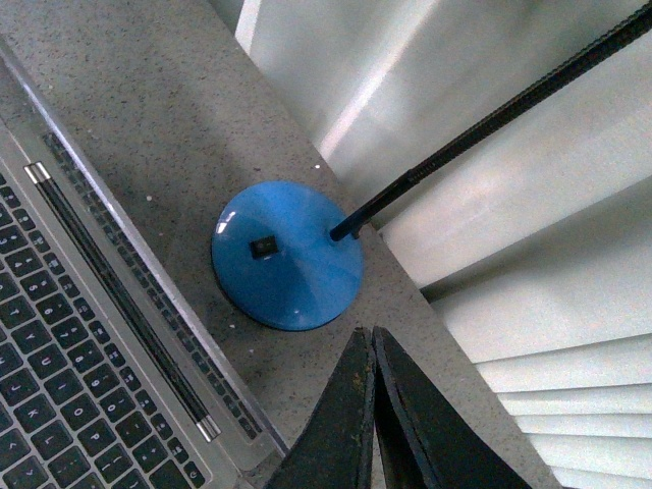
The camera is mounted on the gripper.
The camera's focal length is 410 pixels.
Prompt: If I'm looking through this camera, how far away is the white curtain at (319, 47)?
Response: 421 mm

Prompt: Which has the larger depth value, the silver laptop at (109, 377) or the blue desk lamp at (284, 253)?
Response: the blue desk lamp

